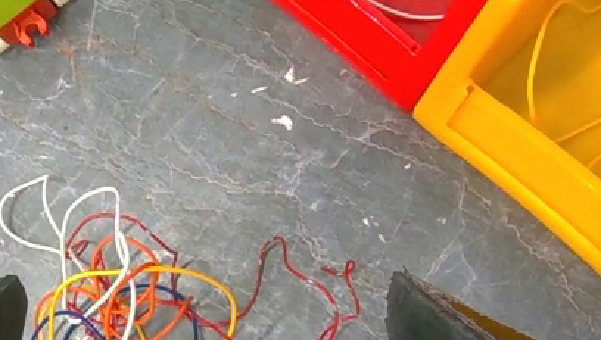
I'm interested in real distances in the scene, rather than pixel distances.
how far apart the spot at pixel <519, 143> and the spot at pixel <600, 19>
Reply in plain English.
From the spot at pixel <519, 143> to the spot at pixel <600, 19> it is 9.4 cm.

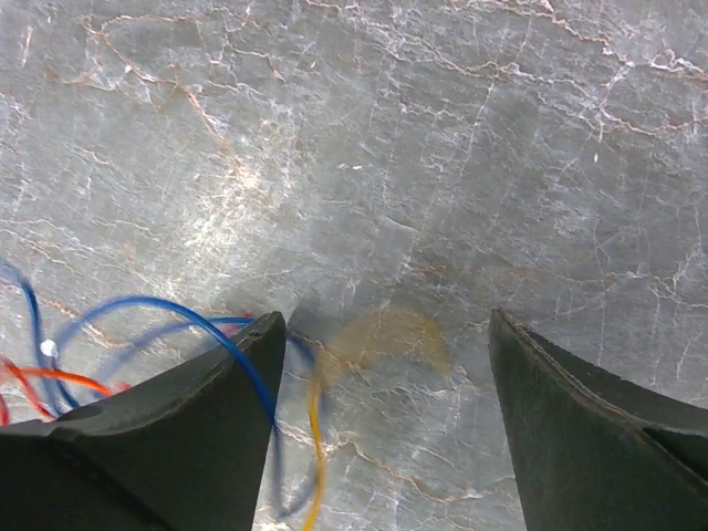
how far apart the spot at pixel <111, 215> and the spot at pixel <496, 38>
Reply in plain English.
From the spot at pixel <111, 215> to the spot at pixel <496, 38> it is 13.7 cm.

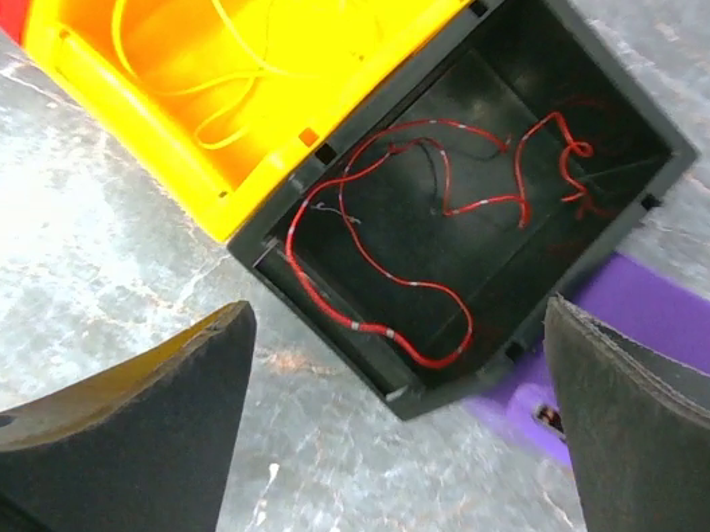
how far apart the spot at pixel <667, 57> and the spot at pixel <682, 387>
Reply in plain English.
From the spot at pixel <667, 57> to the spot at pixel <682, 387> it is 31.4 cm.

